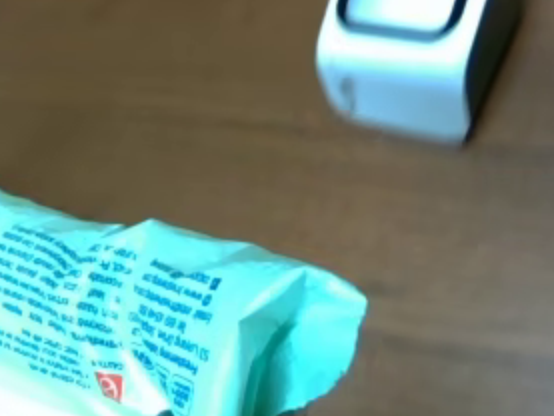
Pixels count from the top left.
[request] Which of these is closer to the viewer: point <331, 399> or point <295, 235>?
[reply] Point <331, 399>.
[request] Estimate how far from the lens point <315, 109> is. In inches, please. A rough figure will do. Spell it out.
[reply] Seventeen inches.
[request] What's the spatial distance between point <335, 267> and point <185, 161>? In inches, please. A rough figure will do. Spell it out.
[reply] Six inches.
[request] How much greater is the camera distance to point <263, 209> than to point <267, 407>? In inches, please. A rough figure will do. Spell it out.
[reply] Thirteen inches.
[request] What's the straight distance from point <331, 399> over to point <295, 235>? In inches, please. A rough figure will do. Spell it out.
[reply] Four inches.
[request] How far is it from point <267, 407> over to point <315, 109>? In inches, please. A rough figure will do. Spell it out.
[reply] Fourteen inches.
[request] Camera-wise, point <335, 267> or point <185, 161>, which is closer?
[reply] Point <335, 267>.
